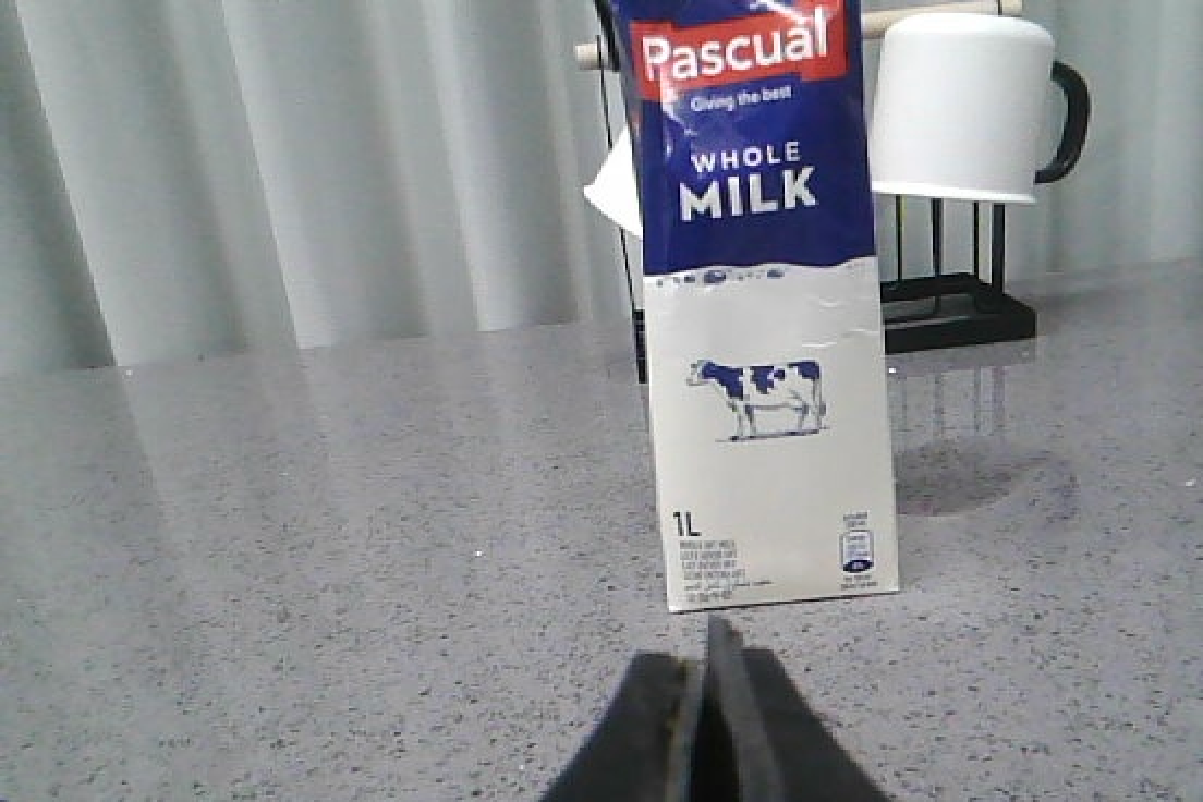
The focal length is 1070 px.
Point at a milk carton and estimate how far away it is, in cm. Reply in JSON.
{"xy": [744, 88], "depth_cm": 27.8}
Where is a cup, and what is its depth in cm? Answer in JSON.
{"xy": [962, 81], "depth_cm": 52.4}
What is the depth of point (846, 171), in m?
0.285
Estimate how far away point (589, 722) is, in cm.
28.8
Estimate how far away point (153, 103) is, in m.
0.732
